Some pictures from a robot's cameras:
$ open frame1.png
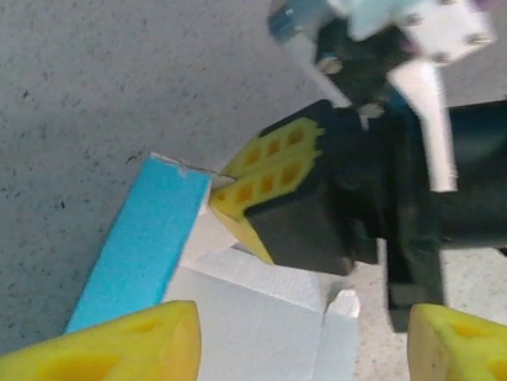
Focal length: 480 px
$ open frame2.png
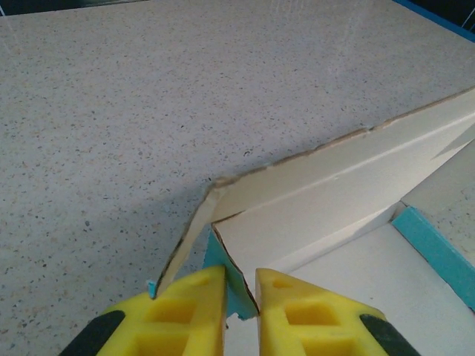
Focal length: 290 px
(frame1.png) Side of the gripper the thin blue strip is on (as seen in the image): left
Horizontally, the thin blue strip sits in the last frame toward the right.
